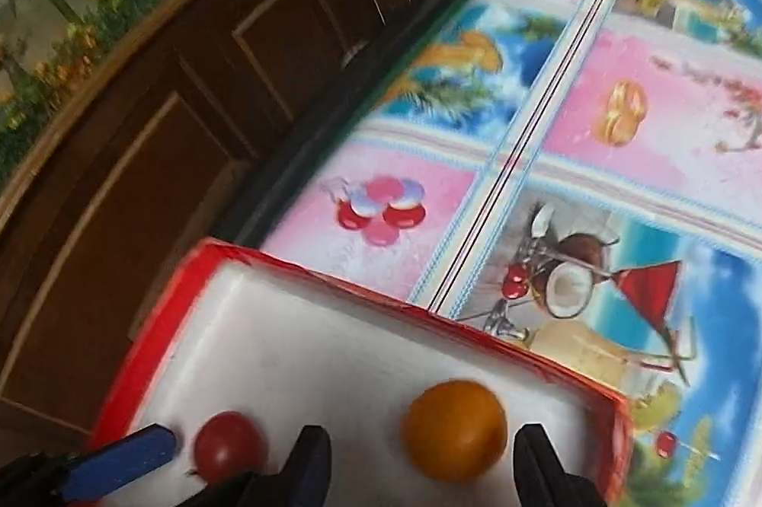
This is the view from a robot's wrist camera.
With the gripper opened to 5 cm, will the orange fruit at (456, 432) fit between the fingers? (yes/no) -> Yes.
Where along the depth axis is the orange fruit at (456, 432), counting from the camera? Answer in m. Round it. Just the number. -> 0.14
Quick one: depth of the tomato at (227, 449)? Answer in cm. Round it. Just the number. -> 16
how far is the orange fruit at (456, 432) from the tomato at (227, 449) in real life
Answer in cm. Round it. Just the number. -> 9
